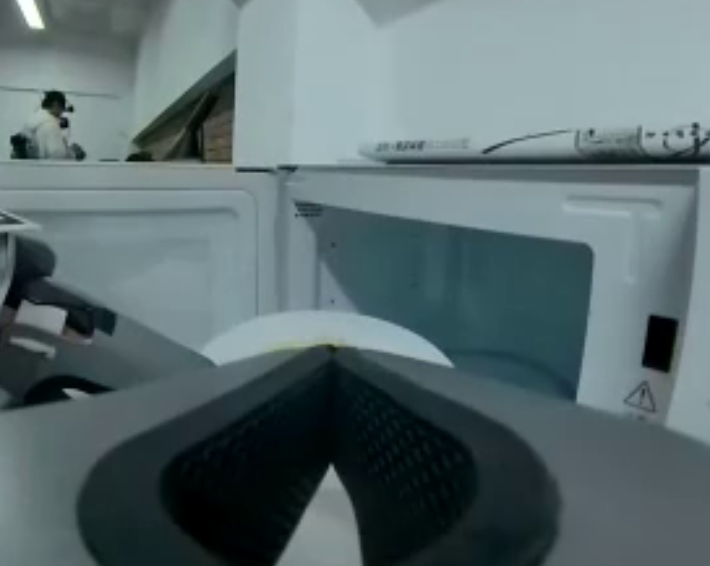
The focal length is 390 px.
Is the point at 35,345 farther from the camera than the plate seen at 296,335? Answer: no
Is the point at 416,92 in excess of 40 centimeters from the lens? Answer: yes
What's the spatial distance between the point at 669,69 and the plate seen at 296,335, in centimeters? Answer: 48.1 centimeters or so.
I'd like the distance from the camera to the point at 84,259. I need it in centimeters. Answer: It's 30.2 centimeters away.
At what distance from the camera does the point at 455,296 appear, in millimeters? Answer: The point at 455,296 sits about 557 millimeters away.
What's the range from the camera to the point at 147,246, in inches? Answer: Depth: 12.9 inches.
